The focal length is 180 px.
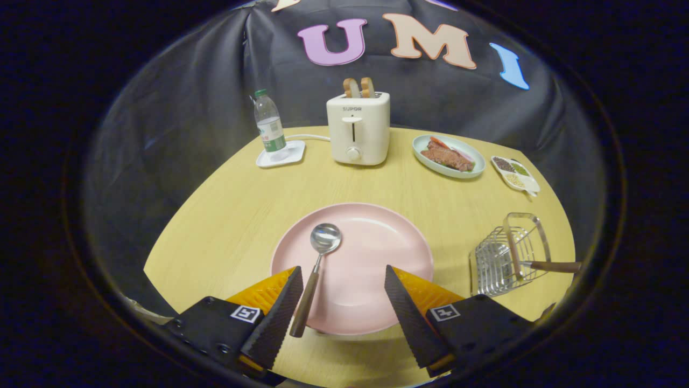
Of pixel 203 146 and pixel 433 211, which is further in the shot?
pixel 203 146

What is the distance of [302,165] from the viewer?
42.1 cm

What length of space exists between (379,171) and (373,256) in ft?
0.754

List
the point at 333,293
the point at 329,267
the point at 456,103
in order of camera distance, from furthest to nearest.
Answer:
the point at 456,103
the point at 329,267
the point at 333,293

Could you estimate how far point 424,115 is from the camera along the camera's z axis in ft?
1.942

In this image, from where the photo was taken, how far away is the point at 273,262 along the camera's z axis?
0.196 meters

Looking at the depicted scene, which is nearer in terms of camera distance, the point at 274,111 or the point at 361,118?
the point at 361,118

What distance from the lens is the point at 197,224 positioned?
11.24 inches

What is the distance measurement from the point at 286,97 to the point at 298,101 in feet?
0.215

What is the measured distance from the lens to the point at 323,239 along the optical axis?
0.785 ft

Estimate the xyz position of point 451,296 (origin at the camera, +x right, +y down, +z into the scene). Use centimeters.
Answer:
(6.6, 7.0, 8.2)

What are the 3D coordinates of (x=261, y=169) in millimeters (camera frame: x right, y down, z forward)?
(-233, -96, 426)

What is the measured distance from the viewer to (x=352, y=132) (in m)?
0.330

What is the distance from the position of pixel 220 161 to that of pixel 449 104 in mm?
1075

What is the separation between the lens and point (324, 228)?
251mm

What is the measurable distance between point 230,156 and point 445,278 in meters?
0.978

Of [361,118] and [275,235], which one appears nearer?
[275,235]

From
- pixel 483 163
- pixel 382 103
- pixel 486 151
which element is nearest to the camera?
pixel 382 103

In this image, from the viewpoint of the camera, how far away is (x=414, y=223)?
0.892ft

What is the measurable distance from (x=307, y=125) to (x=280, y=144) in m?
0.387

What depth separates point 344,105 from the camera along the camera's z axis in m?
0.295

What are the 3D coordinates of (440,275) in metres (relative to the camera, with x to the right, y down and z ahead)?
(0.128, 0.119, 0.199)

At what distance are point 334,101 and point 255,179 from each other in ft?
0.912
